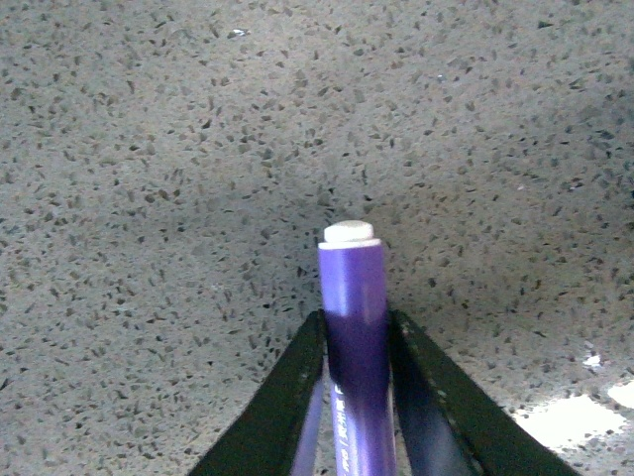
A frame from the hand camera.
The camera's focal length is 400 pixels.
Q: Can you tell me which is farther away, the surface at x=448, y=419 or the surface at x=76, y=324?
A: The surface at x=76, y=324
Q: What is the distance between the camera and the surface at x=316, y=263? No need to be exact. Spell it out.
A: Eleven centimetres
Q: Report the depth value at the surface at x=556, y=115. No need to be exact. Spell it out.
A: Ten centimetres
